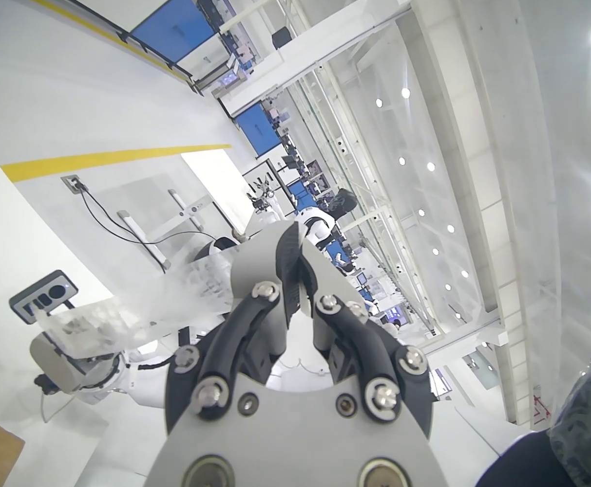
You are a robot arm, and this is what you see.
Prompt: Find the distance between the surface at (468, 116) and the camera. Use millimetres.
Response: 3532 mm

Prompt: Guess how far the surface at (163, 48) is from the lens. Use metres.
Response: 3.218 m

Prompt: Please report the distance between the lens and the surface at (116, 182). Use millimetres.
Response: 1657 mm

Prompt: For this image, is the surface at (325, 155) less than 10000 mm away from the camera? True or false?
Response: true

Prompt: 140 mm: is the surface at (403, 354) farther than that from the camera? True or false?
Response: false

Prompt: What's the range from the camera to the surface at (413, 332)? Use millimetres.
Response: 6246 mm

